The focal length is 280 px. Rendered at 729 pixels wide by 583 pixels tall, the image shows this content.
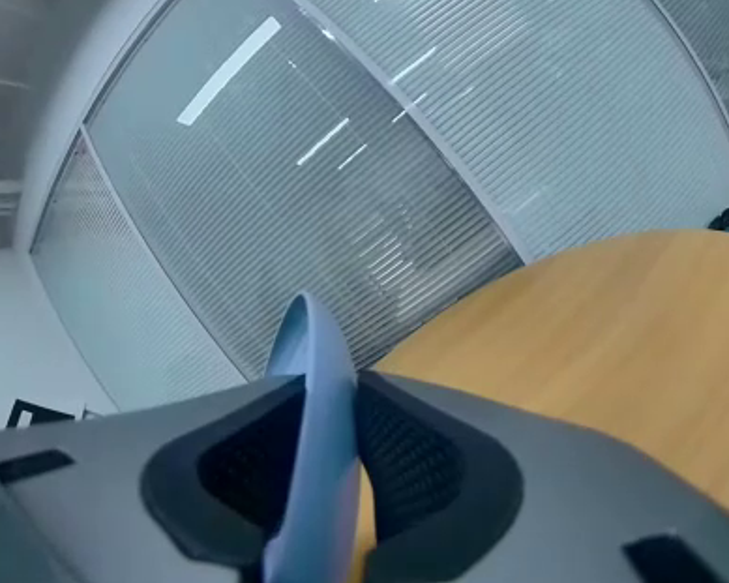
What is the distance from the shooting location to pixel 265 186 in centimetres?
85.8

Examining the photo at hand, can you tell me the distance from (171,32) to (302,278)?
45.59 inches

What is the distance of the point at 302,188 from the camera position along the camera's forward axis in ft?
2.772

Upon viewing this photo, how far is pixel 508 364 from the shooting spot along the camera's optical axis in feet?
1.544

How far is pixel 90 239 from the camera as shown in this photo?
1.029 m

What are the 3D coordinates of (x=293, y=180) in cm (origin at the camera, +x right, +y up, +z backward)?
(-22.9, 35.3, -84.1)

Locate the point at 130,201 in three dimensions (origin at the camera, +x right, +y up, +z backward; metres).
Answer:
(-1.008, 0.350, -0.943)

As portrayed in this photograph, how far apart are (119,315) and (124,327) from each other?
0.205ft

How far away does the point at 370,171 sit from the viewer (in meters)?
0.803

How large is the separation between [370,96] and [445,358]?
761 mm

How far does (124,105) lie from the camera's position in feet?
2.660

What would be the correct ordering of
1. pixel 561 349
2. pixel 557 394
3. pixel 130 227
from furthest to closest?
pixel 130 227 > pixel 561 349 > pixel 557 394

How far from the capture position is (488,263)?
845 mm

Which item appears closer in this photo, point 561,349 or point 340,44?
point 561,349

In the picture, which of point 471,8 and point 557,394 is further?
point 471,8

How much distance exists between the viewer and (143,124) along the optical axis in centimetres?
83.0

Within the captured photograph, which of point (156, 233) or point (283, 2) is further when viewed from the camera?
point (156, 233)

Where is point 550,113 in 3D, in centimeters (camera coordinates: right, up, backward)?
(57.8, 51.1, -66.8)

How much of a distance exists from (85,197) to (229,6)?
113.0 centimetres

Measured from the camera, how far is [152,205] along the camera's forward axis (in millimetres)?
934

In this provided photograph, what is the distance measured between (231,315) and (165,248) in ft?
1.294

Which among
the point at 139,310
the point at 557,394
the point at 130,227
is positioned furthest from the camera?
the point at 139,310

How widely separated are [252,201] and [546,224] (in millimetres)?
958
